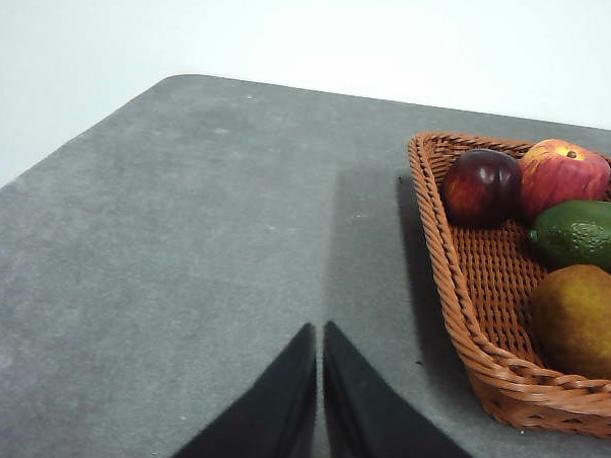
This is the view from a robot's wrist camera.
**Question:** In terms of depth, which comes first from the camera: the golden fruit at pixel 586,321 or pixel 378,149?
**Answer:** The golden fruit at pixel 586,321

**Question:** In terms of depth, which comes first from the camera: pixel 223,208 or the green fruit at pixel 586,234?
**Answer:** The green fruit at pixel 586,234

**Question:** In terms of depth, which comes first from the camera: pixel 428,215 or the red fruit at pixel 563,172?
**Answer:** Pixel 428,215

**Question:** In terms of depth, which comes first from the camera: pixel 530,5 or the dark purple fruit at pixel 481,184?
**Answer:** The dark purple fruit at pixel 481,184

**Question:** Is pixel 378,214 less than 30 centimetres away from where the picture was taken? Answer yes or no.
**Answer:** No

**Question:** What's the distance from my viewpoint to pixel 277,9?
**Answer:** 65.5 centimetres

